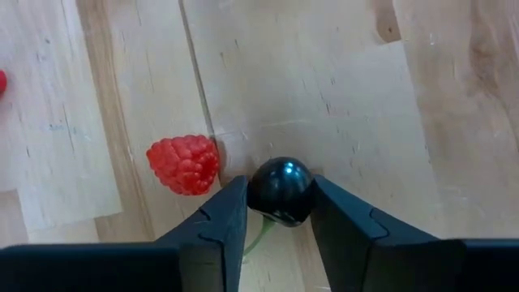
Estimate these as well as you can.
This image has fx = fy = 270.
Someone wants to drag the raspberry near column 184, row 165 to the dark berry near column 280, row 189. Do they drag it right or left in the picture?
right
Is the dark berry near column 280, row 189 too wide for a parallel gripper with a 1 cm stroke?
yes
